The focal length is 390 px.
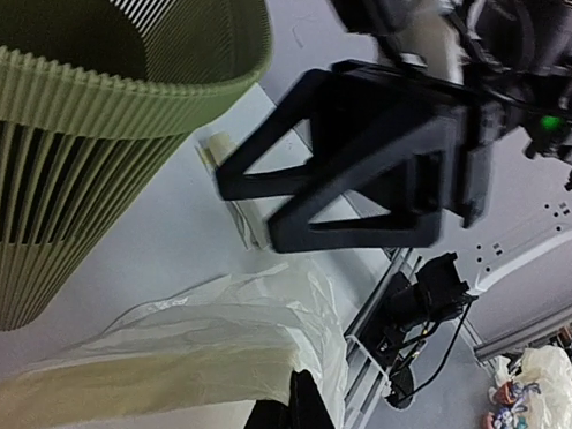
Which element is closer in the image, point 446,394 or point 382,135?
point 382,135

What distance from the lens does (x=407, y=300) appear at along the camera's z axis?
1.870ft

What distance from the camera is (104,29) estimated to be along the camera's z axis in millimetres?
256

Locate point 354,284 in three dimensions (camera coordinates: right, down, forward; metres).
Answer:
(0.108, 0.111, 0.609)

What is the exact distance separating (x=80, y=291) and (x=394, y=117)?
12.57 inches

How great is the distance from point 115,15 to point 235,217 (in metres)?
0.31

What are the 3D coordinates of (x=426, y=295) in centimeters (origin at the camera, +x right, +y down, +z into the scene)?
(20.0, 11.9, 53.2)

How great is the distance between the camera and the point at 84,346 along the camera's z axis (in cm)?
30.4

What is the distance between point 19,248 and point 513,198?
0.70 m

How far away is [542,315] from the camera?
0.65 metres

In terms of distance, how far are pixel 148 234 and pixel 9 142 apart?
0.34m

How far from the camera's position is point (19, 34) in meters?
0.24

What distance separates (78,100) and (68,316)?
303 mm

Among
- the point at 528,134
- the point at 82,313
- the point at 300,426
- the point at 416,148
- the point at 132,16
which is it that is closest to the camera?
the point at 300,426

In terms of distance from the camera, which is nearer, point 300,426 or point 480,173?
point 300,426

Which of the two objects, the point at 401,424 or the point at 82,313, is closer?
the point at 82,313

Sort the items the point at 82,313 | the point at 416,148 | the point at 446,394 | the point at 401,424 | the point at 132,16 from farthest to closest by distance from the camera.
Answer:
the point at 446,394, the point at 401,424, the point at 82,313, the point at 132,16, the point at 416,148

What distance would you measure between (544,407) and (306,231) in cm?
79.1

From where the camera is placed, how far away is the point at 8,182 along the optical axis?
10.3 cm

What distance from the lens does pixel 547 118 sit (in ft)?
0.69

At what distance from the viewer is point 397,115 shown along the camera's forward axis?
14.2 cm

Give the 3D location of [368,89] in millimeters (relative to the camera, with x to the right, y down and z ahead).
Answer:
(38, -57, 170)

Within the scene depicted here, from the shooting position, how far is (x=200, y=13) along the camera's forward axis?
20.9 centimetres
